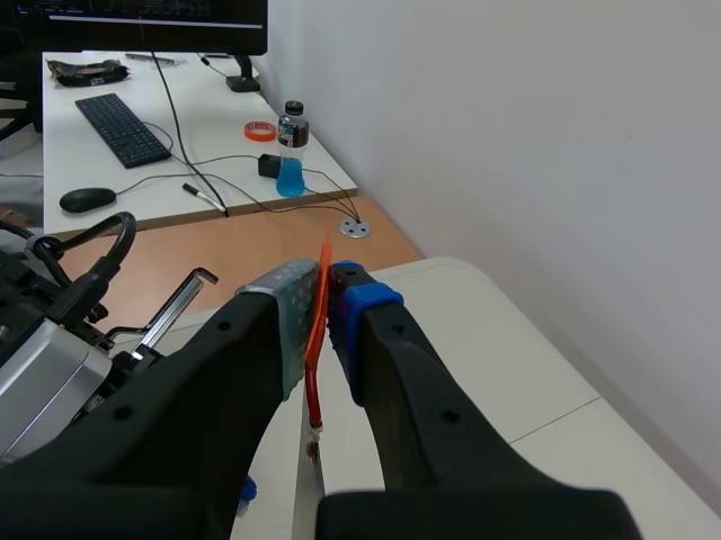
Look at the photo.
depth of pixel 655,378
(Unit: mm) ~581 mm
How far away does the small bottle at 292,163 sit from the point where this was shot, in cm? ~102.7 cm
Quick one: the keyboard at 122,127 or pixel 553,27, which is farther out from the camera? The keyboard at 122,127
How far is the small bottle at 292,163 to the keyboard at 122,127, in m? ~0.495 m
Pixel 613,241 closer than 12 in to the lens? No
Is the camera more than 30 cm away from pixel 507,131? Yes
